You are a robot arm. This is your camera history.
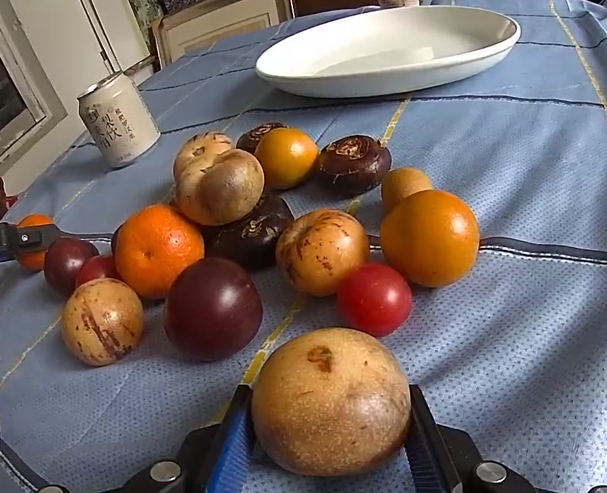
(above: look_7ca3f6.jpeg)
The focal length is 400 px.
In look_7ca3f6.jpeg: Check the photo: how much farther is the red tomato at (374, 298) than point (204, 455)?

around 2.2 in

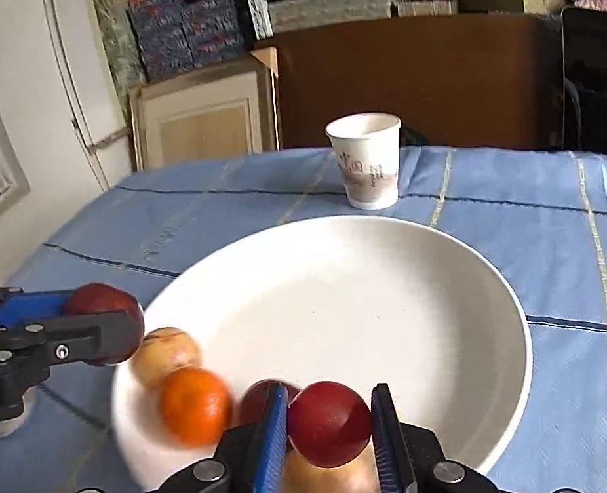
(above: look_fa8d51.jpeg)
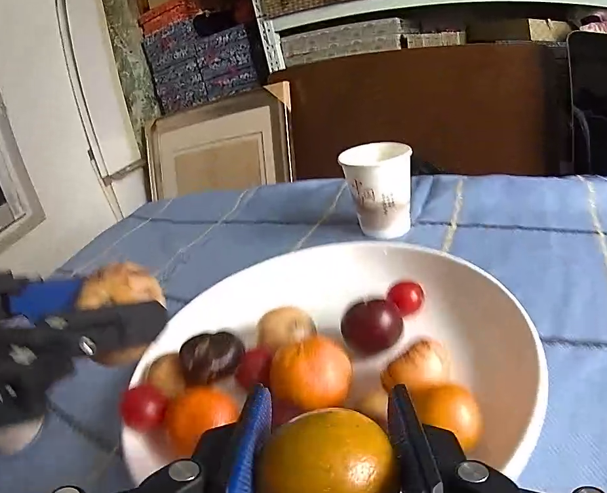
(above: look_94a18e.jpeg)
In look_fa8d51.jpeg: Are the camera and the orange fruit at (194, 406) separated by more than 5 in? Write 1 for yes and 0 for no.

1

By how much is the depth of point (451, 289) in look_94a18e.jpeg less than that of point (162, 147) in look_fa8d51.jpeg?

47.0 in

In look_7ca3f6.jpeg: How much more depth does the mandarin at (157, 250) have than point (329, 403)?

around 3.6 in

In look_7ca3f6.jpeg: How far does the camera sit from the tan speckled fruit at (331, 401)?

around 3.6 in

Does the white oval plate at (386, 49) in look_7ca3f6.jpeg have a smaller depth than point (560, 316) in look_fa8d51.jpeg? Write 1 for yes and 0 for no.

0

